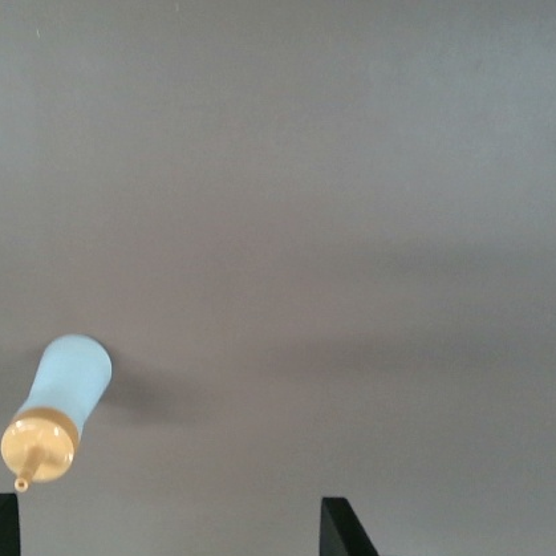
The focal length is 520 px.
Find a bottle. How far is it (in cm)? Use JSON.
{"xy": [40, 441], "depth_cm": 36.7}
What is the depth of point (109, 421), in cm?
54.0
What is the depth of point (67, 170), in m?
0.460
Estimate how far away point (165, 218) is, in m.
0.475
